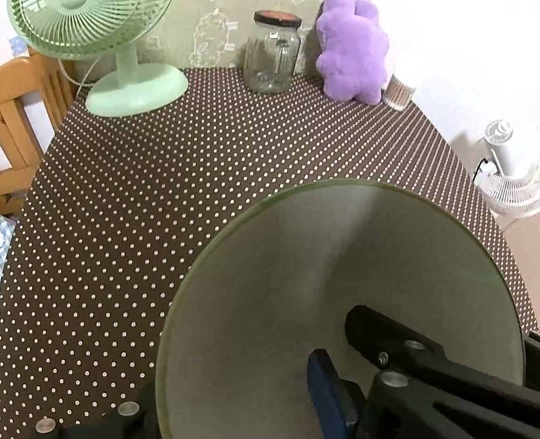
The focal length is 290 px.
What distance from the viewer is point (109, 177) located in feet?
0.96

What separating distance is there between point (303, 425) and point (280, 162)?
0.29m

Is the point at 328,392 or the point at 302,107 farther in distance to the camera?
the point at 302,107

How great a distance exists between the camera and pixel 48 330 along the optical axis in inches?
7.09

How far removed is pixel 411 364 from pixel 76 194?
1.092 feet

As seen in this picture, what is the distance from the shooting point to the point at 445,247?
9.6 cm

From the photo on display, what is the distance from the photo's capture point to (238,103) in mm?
421

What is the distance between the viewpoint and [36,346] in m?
0.17

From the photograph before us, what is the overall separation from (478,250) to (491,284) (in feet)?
0.05

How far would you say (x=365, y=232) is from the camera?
104 millimetres

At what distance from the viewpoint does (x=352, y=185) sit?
3.75 inches

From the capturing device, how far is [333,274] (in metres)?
0.11

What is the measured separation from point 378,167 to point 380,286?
310mm

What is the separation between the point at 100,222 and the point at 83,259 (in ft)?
0.14

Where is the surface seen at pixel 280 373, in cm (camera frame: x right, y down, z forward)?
(0.5, 5.9, 10.2)

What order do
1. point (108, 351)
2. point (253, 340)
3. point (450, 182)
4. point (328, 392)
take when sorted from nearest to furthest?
1. point (328, 392)
2. point (253, 340)
3. point (108, 351)
4. point (450, 182)

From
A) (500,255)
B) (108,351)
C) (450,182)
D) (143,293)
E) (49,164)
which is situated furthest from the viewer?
(450,182)

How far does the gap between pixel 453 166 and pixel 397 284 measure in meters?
0.47

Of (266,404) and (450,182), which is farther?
(450,182)

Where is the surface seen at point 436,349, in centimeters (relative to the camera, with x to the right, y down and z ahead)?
(5.3, 3.8, 7.3)

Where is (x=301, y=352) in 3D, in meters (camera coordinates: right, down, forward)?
(0.013, 0.053, 0.109)

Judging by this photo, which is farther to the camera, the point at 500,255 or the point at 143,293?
the point at 500,255

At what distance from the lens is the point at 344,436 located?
0.06m
